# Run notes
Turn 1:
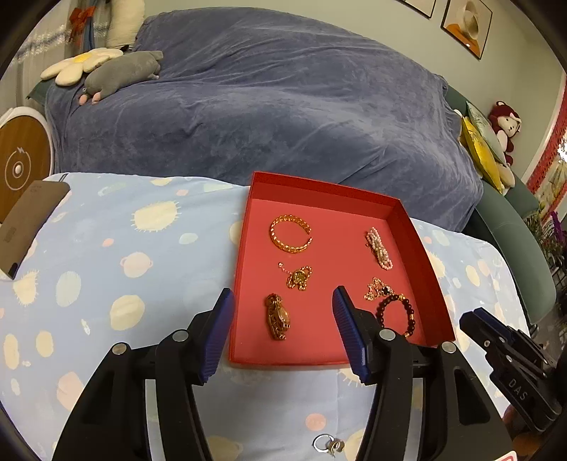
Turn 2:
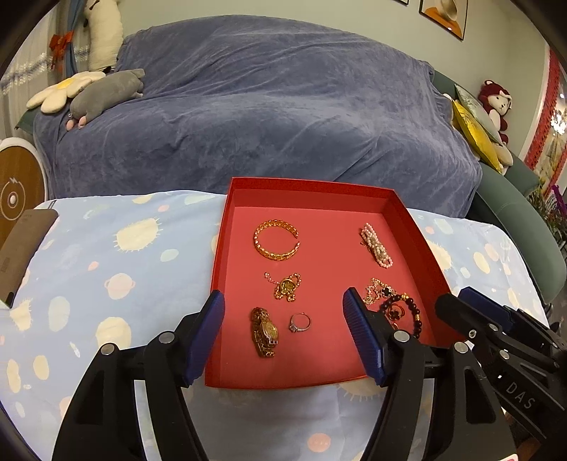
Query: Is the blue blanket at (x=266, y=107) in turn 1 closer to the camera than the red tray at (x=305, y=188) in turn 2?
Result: no
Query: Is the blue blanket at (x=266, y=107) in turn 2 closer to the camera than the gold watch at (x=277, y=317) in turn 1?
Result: no
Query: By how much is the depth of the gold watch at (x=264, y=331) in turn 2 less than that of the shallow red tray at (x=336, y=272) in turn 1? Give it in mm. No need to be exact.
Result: 92
